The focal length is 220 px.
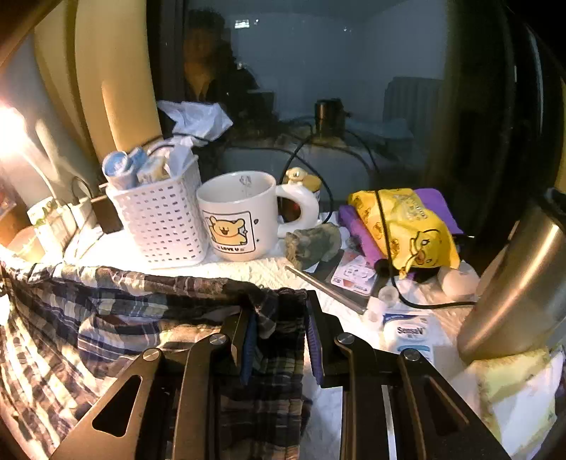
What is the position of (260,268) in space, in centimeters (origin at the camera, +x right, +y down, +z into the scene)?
(-2.4, 3.0, 24.7)

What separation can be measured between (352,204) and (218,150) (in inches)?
8.29

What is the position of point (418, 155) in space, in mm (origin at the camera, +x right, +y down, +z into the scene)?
(275, -173, 350)

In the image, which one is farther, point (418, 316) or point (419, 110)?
point (419, 110)

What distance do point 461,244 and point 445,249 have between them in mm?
89

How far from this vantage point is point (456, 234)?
0.788ft

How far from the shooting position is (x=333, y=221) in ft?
0.982

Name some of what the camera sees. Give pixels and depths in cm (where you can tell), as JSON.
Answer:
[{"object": "bear mug", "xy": [240, 216], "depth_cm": 22.3}, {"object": "basket", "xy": [159, 219], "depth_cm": 21.1}, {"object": "pants", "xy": [105, 318]}, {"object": "steel bottle", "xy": [512, 293]}, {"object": "yellow packet", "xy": [406, 226], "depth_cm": 19.4}]

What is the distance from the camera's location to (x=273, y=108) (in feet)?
0.929

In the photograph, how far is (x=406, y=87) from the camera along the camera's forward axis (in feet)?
0.915

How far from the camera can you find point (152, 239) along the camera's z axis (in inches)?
8.85

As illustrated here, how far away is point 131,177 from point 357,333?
0.264m

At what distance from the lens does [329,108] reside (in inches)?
11.62

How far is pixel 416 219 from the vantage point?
0.644 ft

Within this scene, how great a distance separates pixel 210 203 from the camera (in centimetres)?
21.8

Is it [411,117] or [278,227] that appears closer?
[278,227]

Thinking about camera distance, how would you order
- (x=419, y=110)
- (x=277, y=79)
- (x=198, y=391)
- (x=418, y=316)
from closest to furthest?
(x=198, y=391) → (x=418, y=316) → (x=277, y=79) → (x=419, y=110)

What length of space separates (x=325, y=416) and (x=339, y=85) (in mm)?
412
